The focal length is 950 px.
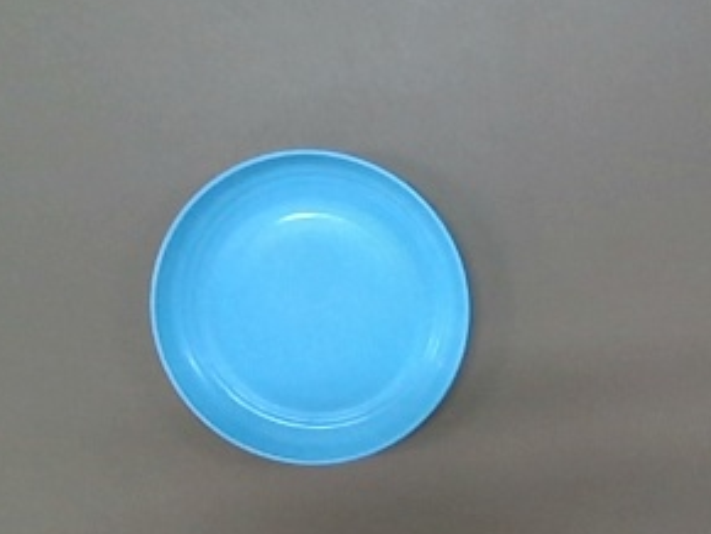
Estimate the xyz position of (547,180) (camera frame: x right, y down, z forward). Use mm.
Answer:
(122, -55, 594)

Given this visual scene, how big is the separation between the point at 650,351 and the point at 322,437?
219mm

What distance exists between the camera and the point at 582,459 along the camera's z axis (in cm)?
61.1

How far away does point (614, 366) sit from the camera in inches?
23.72

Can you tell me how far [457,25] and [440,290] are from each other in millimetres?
164

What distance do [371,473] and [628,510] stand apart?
0.568 ft

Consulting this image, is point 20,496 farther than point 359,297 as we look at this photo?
Yes

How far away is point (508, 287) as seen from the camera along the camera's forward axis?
604mm

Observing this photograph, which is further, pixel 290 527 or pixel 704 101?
pixel 290 527

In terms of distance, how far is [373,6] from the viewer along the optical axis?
1.942 feet

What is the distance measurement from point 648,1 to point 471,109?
12.6 cm

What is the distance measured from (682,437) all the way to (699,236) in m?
0.13

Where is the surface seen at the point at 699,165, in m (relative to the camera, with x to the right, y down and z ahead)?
(0.217, -0.064, 0.584)

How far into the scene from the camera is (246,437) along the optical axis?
61.1 centimetres

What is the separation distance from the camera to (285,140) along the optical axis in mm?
606

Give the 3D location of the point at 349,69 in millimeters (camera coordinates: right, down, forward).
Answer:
(-2, -122, 597)

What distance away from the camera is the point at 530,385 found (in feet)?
2.00

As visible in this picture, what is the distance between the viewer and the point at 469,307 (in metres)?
0.58

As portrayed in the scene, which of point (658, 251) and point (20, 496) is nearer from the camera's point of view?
point (658, 251)

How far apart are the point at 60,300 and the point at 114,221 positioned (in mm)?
63

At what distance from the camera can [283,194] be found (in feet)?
1.97
